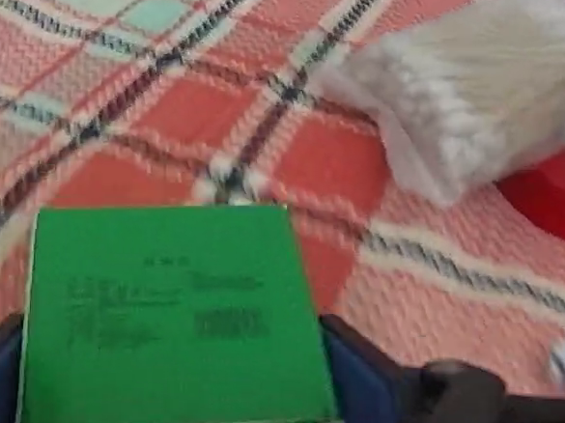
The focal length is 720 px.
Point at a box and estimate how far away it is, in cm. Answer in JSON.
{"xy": [171, 328], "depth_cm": 12.0}
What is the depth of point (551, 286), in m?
0.169
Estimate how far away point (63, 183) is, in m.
0.194
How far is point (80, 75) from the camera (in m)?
0.237
